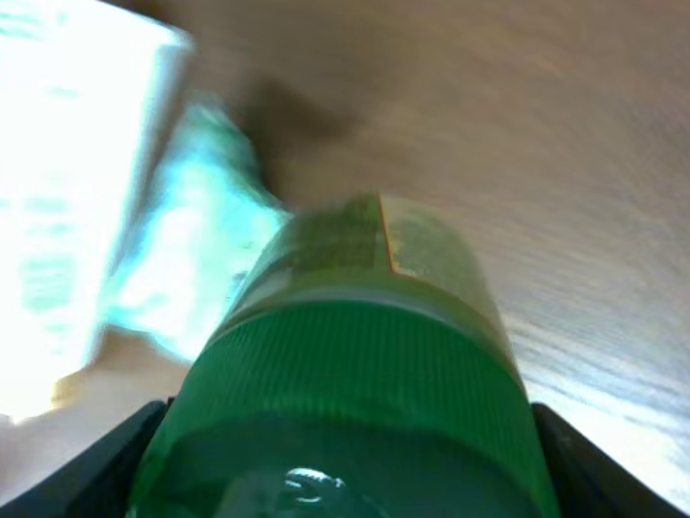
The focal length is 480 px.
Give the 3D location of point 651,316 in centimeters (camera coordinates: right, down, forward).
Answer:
(13.6, 2.6, 21.1)

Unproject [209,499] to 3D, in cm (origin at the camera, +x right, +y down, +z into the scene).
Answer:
(-1.9, 3.3, 6.5)

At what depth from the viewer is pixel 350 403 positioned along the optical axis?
0.06 metres

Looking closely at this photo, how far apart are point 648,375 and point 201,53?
0.26 meters

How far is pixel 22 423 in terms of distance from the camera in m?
0.31

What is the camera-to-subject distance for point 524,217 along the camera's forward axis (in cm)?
21.0

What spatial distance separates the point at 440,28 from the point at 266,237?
11.2cm

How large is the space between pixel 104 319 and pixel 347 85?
0.18m

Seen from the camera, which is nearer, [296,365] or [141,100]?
[296,365]

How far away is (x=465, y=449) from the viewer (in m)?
0.06

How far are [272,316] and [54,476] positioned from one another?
0.04 m

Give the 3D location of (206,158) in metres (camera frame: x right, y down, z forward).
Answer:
(-0.056, -0.041, 0.193)

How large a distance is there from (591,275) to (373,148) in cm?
11.2

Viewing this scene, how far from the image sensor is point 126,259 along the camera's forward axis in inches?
9.21

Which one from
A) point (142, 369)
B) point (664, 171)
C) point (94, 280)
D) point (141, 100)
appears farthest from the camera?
point (142, 369)

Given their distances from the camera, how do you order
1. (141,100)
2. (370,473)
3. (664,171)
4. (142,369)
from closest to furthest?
(370,473) → (664,171) → (141,100) → (142,369)

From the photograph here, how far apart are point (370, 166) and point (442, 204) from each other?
1.45 inches

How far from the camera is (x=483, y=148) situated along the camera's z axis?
20.5 centimetres

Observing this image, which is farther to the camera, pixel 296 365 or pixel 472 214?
pixel 472 214

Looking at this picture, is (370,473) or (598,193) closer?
(370,473)

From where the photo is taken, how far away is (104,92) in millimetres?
208

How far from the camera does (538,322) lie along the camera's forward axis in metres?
0.22

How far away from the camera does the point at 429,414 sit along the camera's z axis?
64 millimetres
